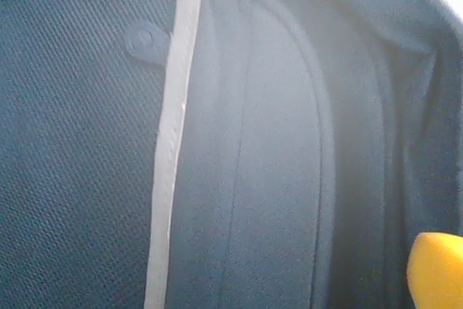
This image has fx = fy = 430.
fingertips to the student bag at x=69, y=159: 9 cm
